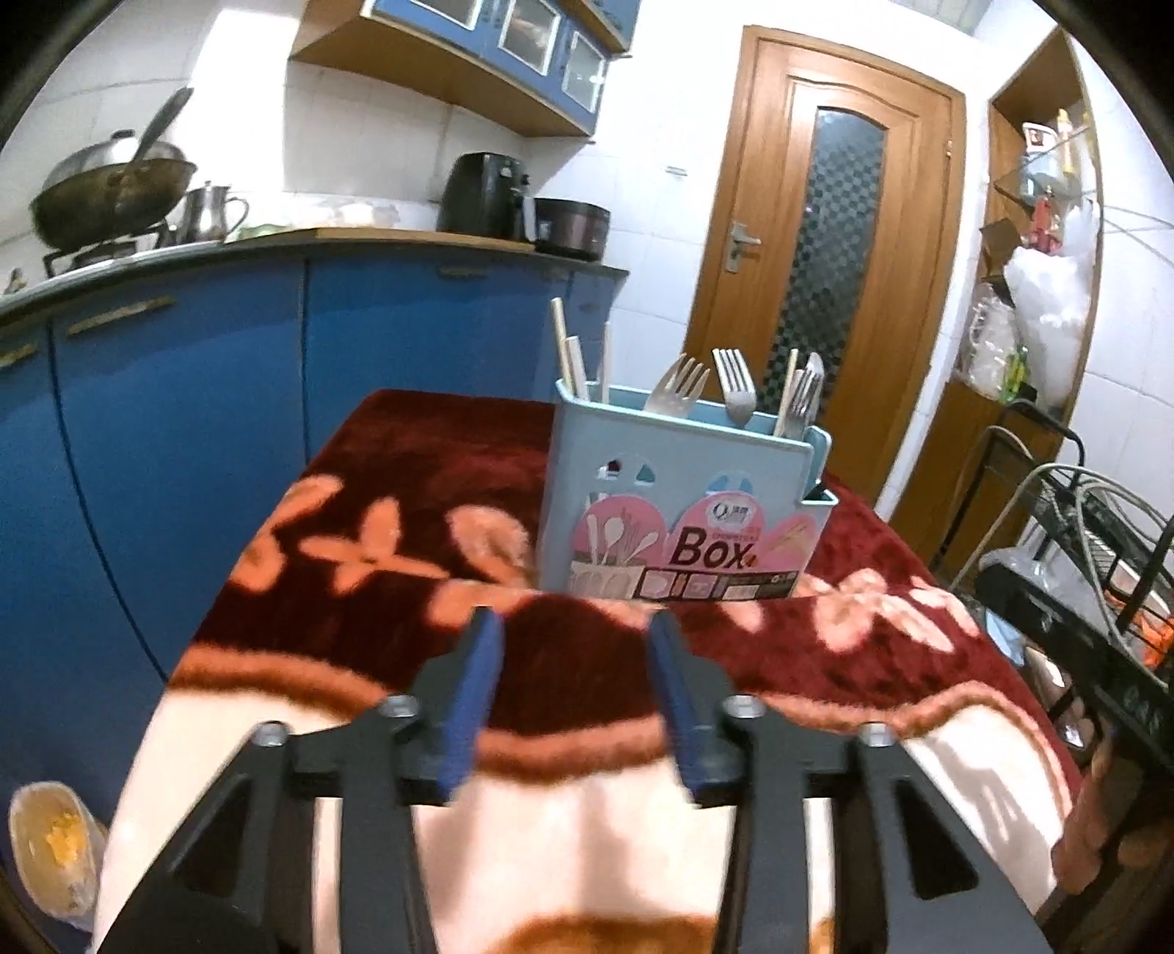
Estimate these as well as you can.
In the robot's view, is the light-blue utensil box at <674, 461> narrower than 10 inches? (Y/N)
Y

If the black air fryer at <486, 183> marks the destination, how far should the silver fork at <739, 395> travel left/right, up/down and forward/back as the camera sees it?
left by 13.9 inches, up by 31.1 inches, forward by 27.7 inches

Pretend the robot grabs the black air fryer and brings it to the light-blue utensil box at <674, 461>. Does the gripper carry it left or right in the frame?
right

In the image, is the black air fryer down or up with respect to the light-blue utensil box at <674, 461>?
up

If the robot picked up the black air fryer and set it down at the light-blue utensil box at <674, 461>, would the object move farther from the camera or closer to the camera?
closer

